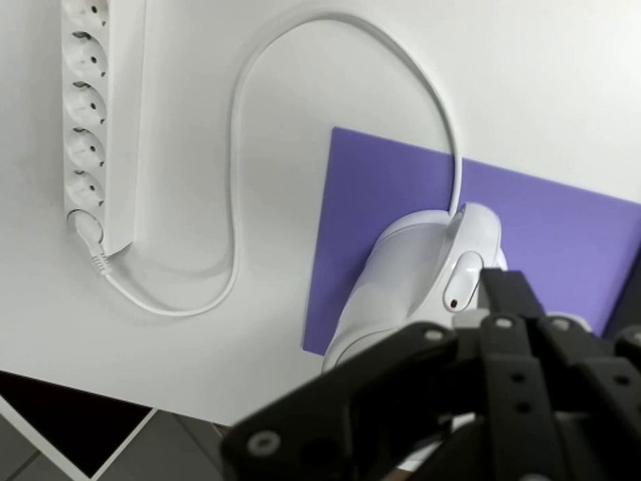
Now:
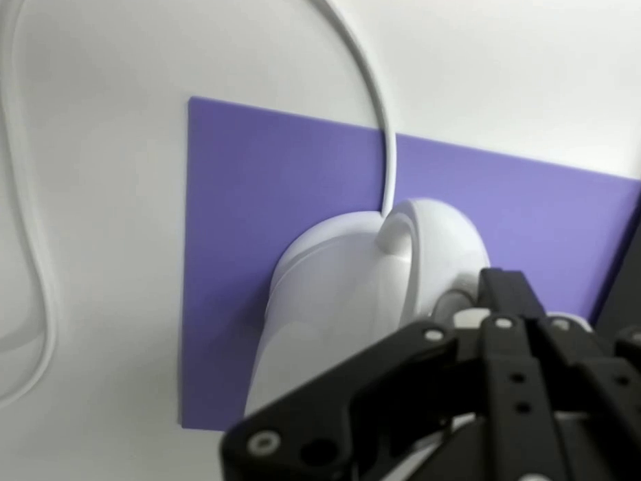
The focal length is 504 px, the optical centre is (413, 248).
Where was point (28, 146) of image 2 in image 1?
[240, 150]
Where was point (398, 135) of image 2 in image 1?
[464, 159]
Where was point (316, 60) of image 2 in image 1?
[413, 107]
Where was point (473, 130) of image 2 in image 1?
[518, 159]
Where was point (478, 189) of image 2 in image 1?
[520, 202]
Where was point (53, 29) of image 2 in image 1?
[263, 84]
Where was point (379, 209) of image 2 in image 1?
[448, 210]
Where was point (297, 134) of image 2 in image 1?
[397, 154]
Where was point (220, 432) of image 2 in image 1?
[326, 359]
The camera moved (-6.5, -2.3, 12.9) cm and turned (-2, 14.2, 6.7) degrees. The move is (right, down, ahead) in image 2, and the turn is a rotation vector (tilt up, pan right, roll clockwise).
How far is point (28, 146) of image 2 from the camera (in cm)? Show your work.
In image 1: (240, 150)
Lens distortion: small
Corrected for the turn = (240, 150) rotated by (2, -14.2, -6.7) degrees = (69, 149)
Disparity in x = 69 − 28 = 41 px
Pixels from centre = 69 − 413 = -344 px
Depth = (focal length × move right − pixels from centre × move ahead) / disparity = (504 × (-6.5) − (-344) × 12.9) / 41 = (-3276 − (-4437.6)) / 41 = 1161.6 / 41 = 28.3 cm
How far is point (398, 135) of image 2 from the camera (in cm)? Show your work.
In image 1: (464, 159)
Lens distortion: small
Corrected for the turn = (464, 159) rotated by (2, -14.2, -6.7) degrees = (327, 142)
Disparity in x = 327 − 398 = -71 px
Pixels from centre = 327 − 413 = -86 px
Depth = (focal length × move right − pixels from centre × move ahead) / disparity = (504 × (-6.5) − (-86) × 12.9) / (-71) = (-3276 − (-1109.4)) / (-71) = -2166.6 / (-71) = 30.5 cm
